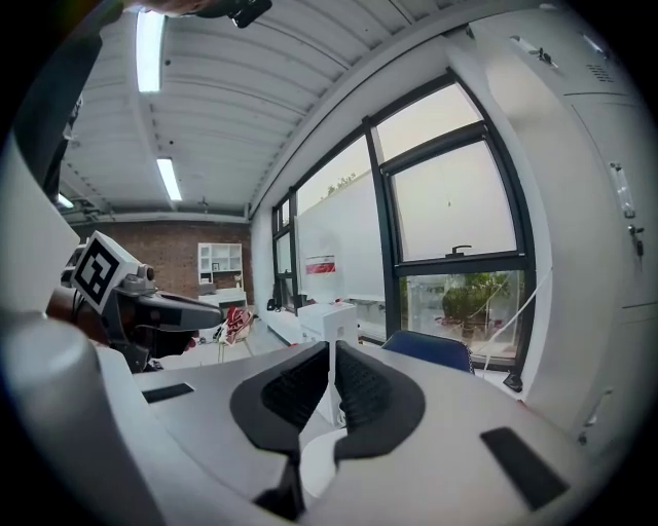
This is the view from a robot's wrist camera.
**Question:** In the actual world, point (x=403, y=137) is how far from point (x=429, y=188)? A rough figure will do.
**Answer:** Approximately 2 feet.

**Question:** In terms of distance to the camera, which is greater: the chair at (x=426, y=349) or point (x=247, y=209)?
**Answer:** Point (x=247, y=209).

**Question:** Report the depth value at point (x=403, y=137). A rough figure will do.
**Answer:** Approximately 4 feet.

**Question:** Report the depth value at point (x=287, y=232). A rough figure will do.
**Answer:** Approximately 9 feet.

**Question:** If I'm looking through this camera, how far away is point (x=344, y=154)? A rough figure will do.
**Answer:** Approximately 5 feet.

